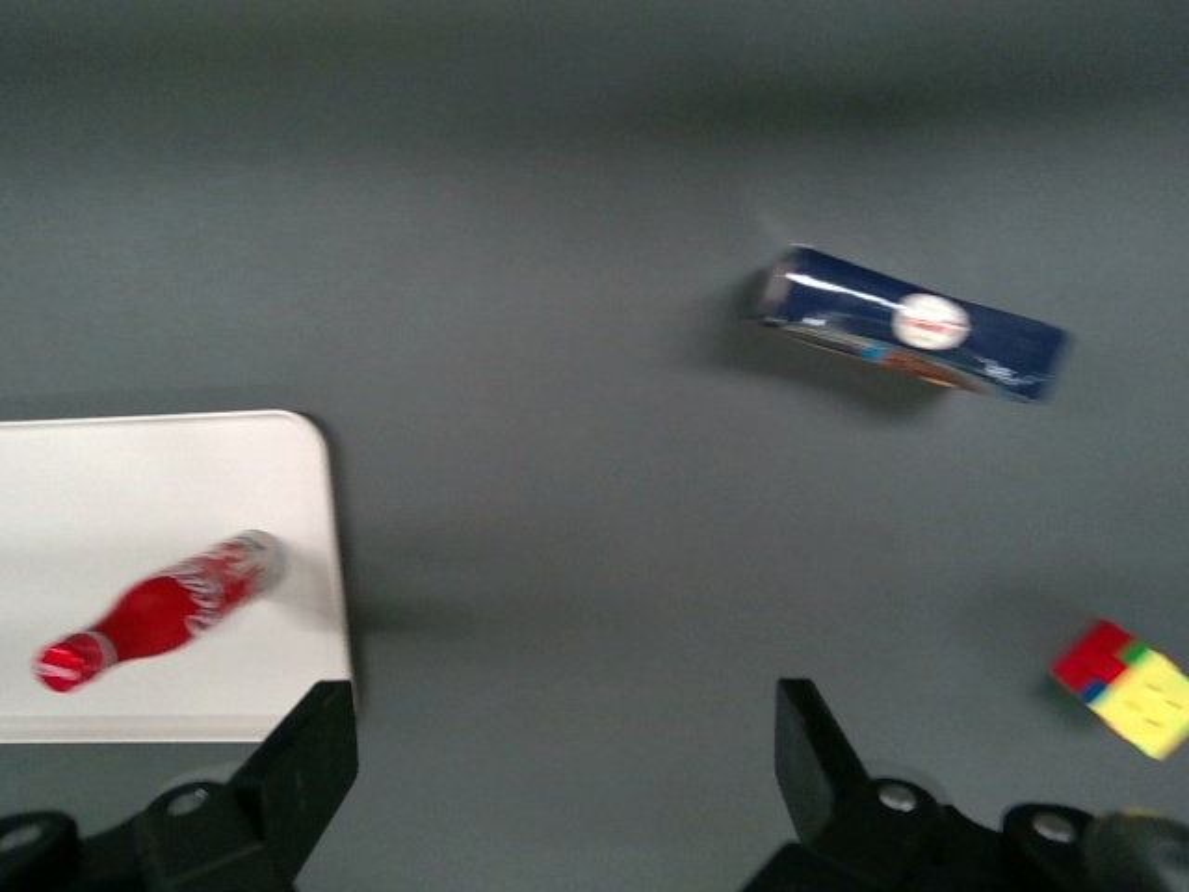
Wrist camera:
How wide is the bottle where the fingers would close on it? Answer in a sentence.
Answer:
A gripper closing on the bottle needs an opening of about 4.6 centimetres.
